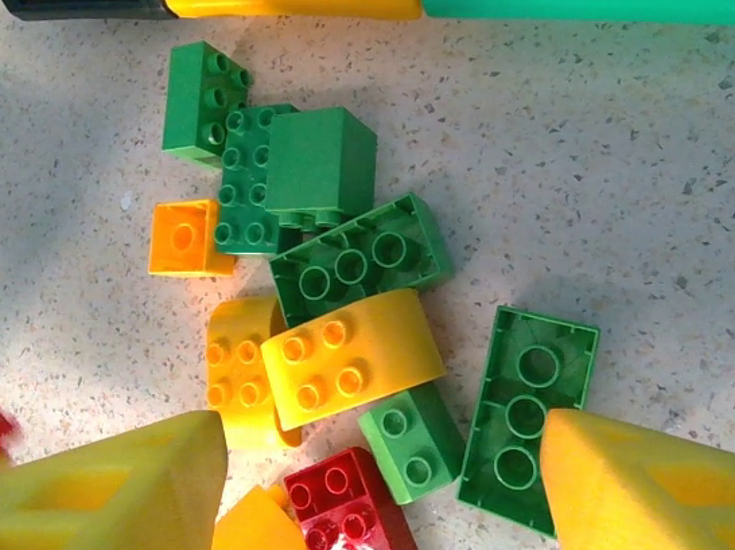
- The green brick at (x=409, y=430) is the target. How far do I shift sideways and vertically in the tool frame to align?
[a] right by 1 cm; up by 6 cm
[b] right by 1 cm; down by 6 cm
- b
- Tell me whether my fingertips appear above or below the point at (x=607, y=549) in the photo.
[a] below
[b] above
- b
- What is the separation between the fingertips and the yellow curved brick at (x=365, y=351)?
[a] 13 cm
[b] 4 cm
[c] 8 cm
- c
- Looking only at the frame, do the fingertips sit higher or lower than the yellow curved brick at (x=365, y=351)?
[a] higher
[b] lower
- b
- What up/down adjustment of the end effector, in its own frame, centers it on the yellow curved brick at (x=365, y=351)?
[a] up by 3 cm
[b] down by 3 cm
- b
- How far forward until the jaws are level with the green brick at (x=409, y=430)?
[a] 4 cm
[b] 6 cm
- b
